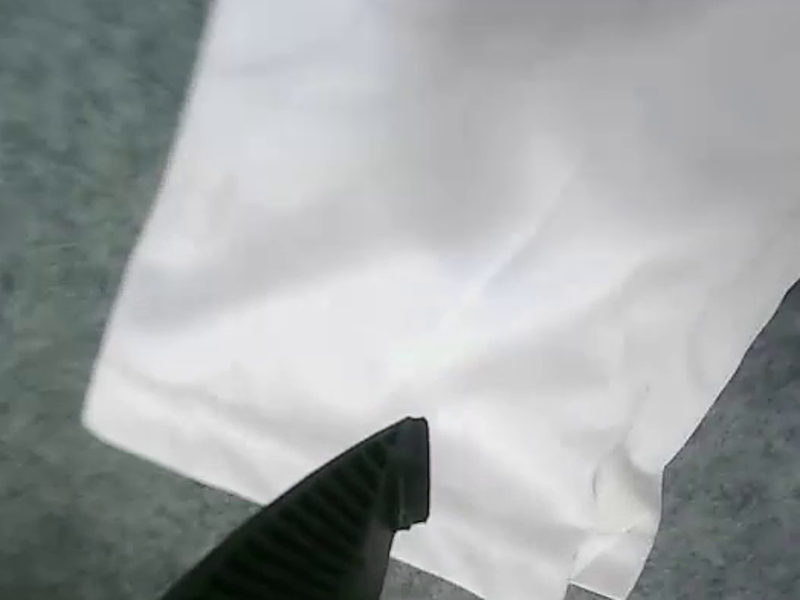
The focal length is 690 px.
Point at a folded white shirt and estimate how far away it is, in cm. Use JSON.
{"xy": [495, 255], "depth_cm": 18.7}
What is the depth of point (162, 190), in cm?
19.3
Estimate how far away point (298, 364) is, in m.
0.205
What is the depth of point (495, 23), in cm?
16.9
